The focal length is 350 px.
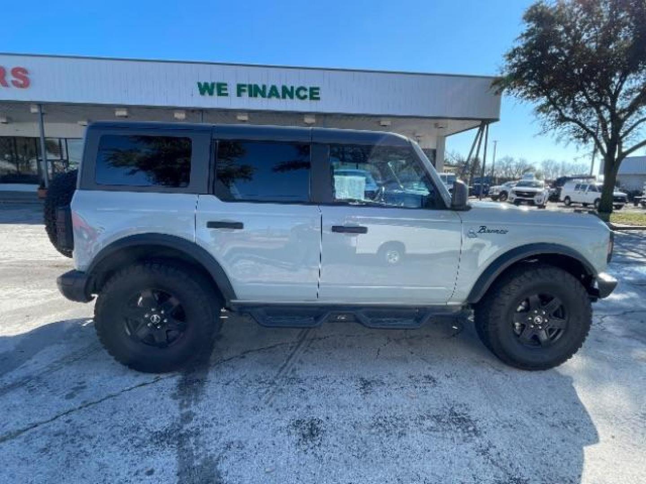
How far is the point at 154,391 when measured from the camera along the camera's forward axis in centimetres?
272

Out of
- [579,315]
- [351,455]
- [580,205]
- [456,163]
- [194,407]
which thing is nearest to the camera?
[351,455]

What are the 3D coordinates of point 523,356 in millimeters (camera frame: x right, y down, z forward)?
(1770, 1017, 3084)

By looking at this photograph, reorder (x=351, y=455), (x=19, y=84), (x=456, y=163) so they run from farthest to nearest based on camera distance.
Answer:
(x=456, y=163) > (x=19, y=84) > (x=351, y=455)

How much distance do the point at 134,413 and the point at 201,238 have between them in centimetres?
134

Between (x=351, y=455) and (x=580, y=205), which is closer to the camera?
(x=351, y=455)

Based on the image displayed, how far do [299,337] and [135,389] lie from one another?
61.0 inches

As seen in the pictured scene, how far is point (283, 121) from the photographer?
1577cm

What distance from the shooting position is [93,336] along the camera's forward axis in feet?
11.9

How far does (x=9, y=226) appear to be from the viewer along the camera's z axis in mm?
10289

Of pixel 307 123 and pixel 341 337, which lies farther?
pixel 307 123

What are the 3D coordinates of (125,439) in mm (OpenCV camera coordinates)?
(-1264, 1269, 2236)

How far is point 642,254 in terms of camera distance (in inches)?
336

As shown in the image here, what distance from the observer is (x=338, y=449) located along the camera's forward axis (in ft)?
7.18

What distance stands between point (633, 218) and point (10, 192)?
32.1 m

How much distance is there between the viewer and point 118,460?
2.07 metres

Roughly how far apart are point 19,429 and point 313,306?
216 centimetres

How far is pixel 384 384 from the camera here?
114 inches

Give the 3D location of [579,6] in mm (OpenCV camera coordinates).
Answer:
(10287, -9477, 14000)

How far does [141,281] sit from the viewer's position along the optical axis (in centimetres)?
285

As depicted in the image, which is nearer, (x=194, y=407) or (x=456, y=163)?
(x=194, y=407)

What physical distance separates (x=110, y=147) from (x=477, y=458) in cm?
350

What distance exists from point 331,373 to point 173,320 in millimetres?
1422
